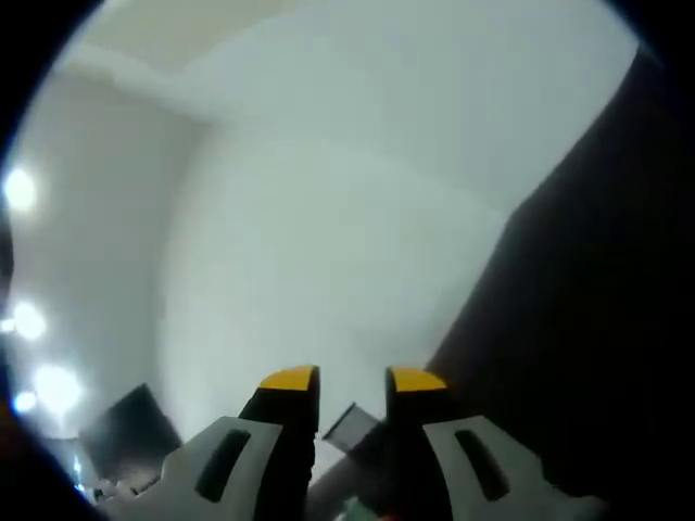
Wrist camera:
Is the spot at (283, 167) less than 100 cm out from the lens?
(A) Yes (B) No
(A)
depth of the spot at (206, 376)
(A) 51.5 cm (B) 94.4 cm (C) 28.1 cm (D) 15.3 cm
(B)
Depth reading at the spot at (268, 220)?
(A) 270.1 cm (B) 144.9 cm (C) 77.7 cm (D) 503.4 cm
(C)
Which is the closer of the two, the spot at (198, 226) or the spot at (335, 317)?
(A) the spot at (335, 317) (B) the spot at (198, 226)
(A)
please estimate depth for the spot at (185, 170)
(A) 98.0 cm (B) 152.8 cm (C) 62.8 cm (D) 238.4 cm
(A)
